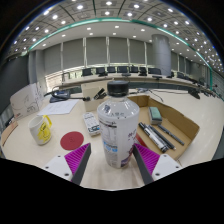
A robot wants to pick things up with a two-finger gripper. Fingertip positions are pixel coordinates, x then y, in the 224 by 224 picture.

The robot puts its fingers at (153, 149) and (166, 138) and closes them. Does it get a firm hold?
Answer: Yes

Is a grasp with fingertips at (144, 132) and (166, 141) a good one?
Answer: No

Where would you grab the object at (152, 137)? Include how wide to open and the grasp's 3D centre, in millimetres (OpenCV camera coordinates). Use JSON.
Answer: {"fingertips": [[143, 138], [166, 136]], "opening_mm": 88, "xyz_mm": [143, 86, 257]}

